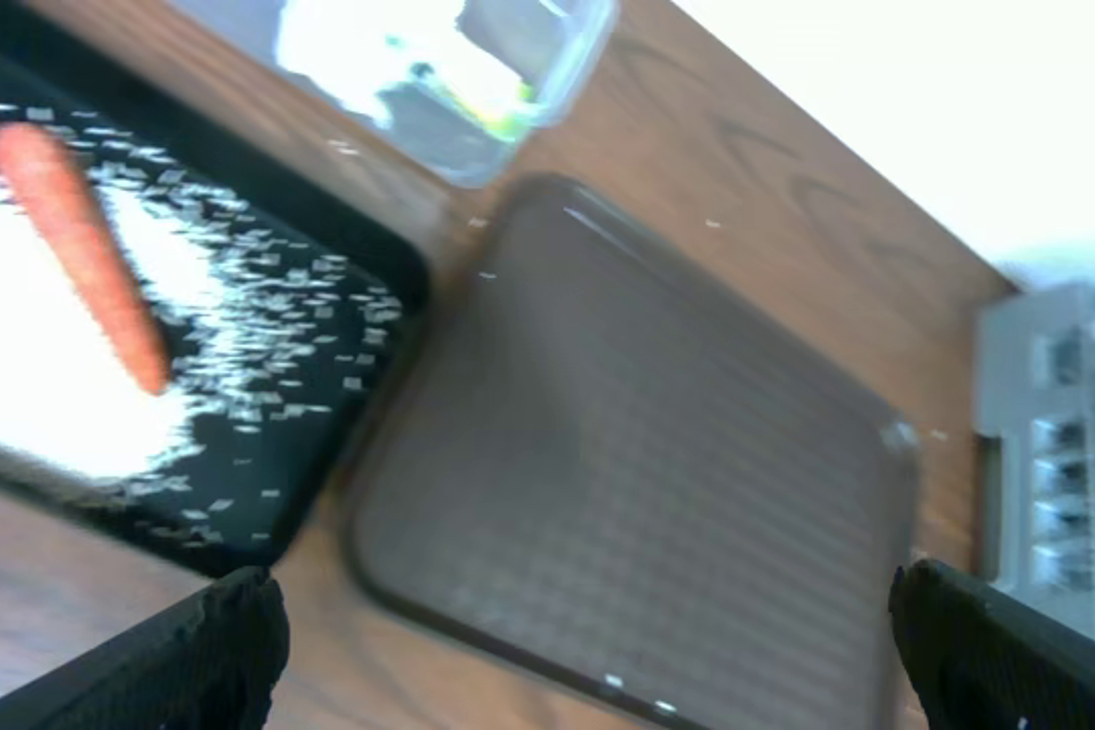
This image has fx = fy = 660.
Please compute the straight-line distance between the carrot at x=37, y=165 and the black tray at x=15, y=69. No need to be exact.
7 centimeters.

